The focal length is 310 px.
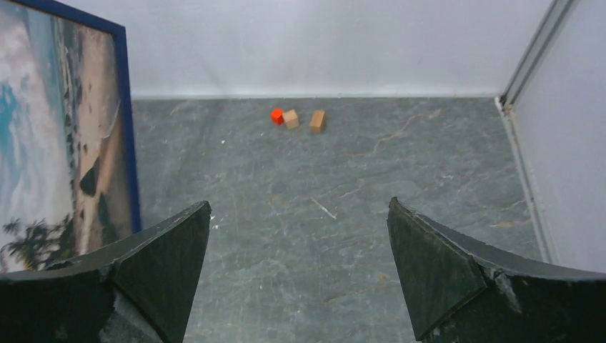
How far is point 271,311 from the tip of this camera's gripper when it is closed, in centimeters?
43.4

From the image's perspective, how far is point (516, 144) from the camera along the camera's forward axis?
63.4 centimetres

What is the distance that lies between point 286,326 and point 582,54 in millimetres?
653

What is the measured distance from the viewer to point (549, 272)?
0.211ft

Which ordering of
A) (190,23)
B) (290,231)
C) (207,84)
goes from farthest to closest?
1. (207,84)
2. (190,23)
3. (290,231)

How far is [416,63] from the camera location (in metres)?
0.701

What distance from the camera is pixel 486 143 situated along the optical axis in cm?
64.1

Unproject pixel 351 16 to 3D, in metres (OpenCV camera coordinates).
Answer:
(0.104, -0.323, 0.637)

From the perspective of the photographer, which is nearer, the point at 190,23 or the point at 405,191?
the point at 405,191

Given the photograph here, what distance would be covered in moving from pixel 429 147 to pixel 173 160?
0.589 meters

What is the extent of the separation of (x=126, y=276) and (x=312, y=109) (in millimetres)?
718

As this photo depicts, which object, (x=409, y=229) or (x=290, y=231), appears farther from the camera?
(x=290, y=231)

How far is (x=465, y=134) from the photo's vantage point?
0.661 m

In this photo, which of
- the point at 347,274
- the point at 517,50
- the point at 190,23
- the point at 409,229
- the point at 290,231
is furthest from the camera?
the point at 190,23

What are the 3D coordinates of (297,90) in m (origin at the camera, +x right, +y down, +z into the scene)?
(-0.010, -0.215, 0.807)

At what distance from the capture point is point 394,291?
510 millimetres

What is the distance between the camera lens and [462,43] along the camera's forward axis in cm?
64.5

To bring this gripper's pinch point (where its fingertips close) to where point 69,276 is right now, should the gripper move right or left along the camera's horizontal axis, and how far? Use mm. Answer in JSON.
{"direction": "left", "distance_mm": 44}

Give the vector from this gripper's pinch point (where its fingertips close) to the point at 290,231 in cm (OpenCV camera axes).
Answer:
(-2.0, 9.7, 44.7)

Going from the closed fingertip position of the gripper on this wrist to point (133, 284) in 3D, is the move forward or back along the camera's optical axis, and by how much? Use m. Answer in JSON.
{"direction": "back", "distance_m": 0.069}

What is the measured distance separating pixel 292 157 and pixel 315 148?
56mm

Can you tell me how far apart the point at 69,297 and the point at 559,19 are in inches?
30.22

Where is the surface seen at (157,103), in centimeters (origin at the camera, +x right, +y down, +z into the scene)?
(-40.8, -19.5, 87.3)

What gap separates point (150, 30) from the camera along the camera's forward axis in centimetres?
73.7

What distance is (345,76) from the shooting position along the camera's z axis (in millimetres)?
757

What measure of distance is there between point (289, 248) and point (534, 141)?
0.530 metres

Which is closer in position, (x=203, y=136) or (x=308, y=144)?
(x=308, y=144)
